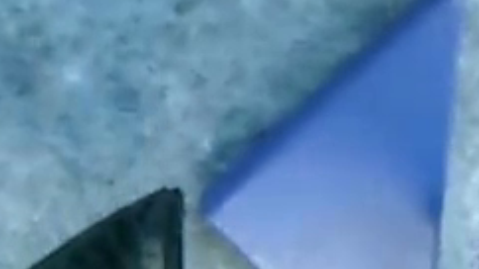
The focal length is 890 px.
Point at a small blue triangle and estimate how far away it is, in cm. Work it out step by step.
Position in the image: (331, 204)
Endpoints: (220, 178), (441, 200)
Apparent size = √((441 − 220)² + (200 − 178)²) = 222 px
Physical size ≈ 3.2 cm
Depth = focal length × physical size / apparent size = 890 × 3.2 / 222 = 12.8 cm
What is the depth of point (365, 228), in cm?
12.8
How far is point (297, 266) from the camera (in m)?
0.128
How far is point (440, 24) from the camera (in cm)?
12.2
